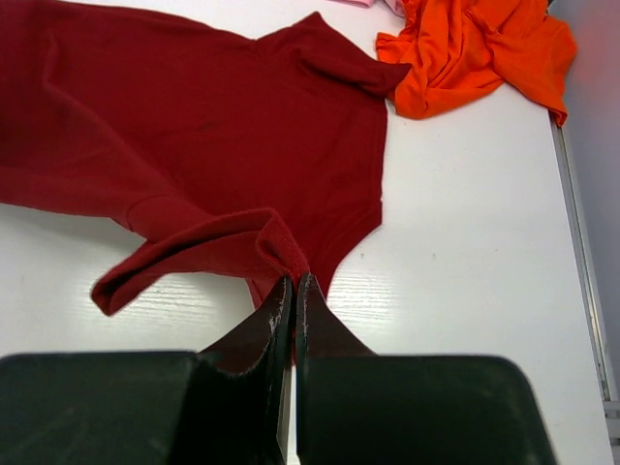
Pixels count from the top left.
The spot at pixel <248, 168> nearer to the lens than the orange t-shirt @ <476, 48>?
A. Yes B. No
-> A.
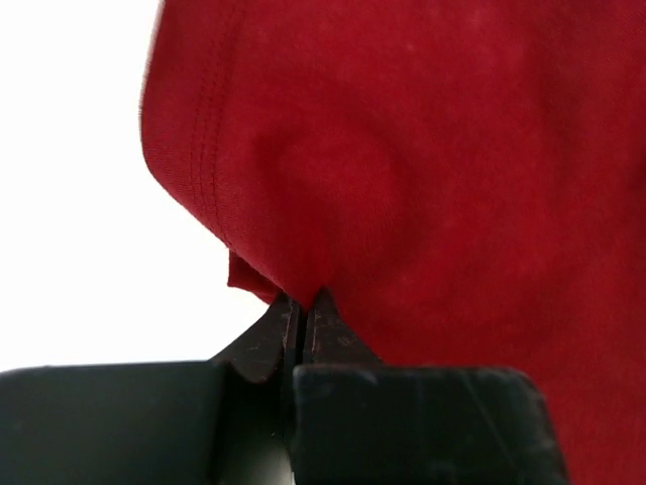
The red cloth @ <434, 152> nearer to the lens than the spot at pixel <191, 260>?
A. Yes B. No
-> A.
